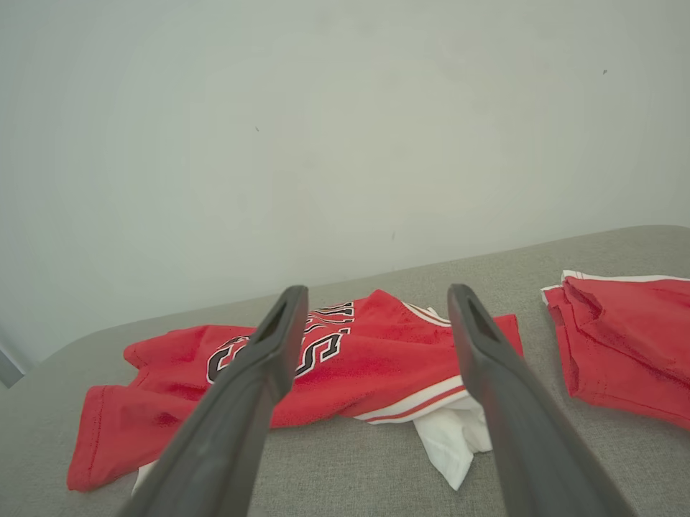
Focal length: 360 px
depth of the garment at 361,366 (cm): 27.6
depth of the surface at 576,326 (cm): 23.9
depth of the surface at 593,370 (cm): 21.3
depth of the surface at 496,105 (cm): 52.5
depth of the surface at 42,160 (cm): 71.4
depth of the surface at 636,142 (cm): 50.5
